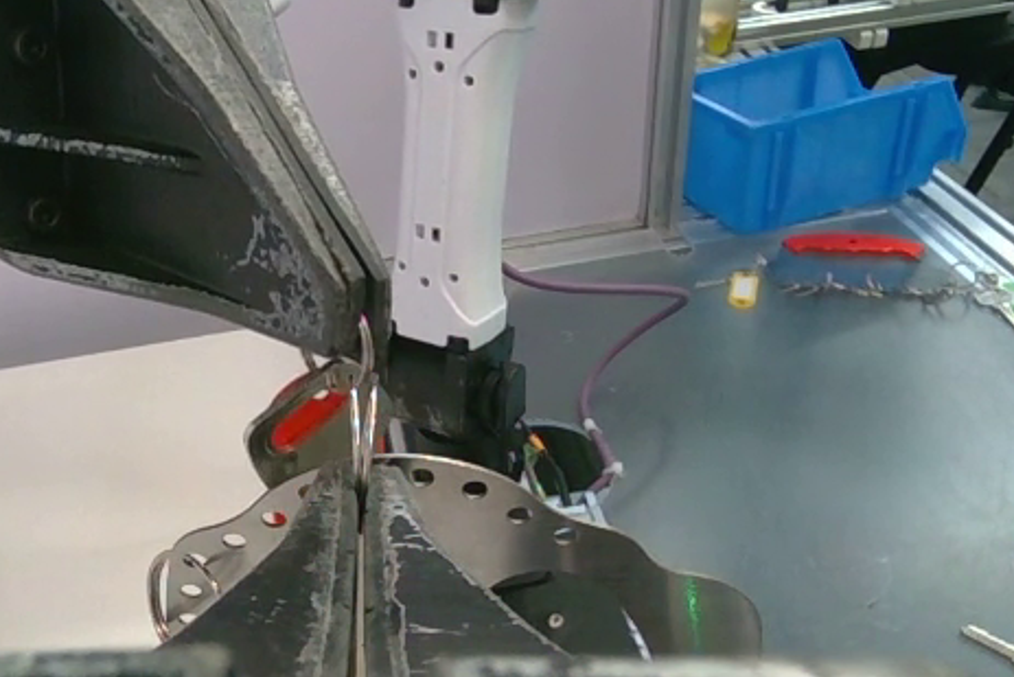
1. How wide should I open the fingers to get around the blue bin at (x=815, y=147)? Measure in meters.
approximately 0.236 m
